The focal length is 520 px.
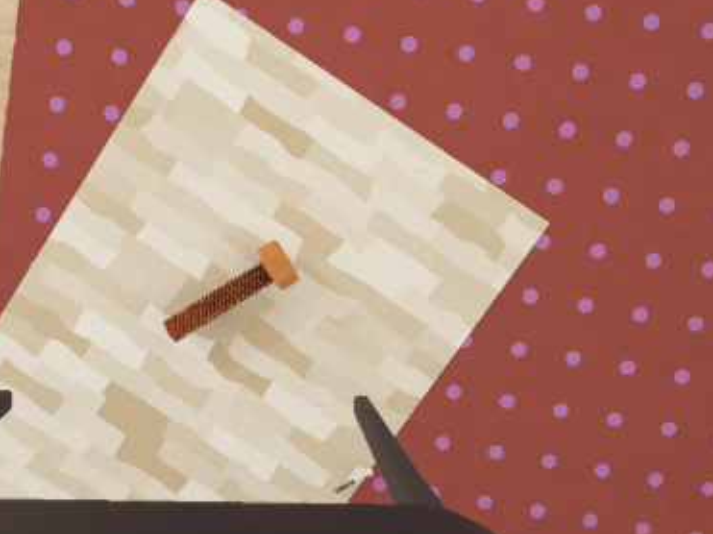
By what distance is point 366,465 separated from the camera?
0.345 meters

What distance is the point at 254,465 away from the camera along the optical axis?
334 millimetres

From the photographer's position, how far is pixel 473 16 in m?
0.322

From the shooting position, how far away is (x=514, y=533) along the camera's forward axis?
1.206 ft

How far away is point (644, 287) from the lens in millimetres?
359

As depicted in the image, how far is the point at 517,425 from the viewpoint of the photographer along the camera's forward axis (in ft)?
1.176

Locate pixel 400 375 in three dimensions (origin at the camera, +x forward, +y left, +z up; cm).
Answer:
(34.2, -2.4, -6.8)

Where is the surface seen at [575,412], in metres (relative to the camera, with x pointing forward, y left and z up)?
(0.363, -0.132, -0.090)

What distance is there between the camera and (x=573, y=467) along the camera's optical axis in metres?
0.368

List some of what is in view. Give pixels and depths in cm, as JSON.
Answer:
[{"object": "bolt", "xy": [235, 291], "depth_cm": 30.0}]

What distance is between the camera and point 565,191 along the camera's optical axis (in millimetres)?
344
